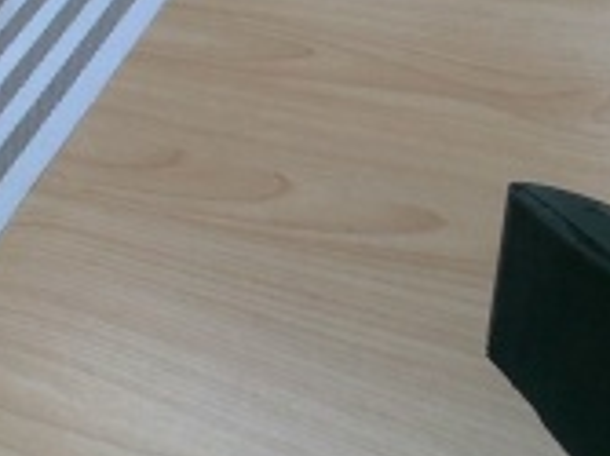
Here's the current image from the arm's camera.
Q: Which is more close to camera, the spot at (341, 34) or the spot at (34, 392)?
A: The spot at (34, 392)
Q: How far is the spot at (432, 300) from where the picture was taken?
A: ~9.2 inches
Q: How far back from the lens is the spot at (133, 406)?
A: ~8.8 inches
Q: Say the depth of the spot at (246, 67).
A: ~11.9 inches
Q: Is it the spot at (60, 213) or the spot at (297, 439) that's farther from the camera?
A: The spot at (60, 213)
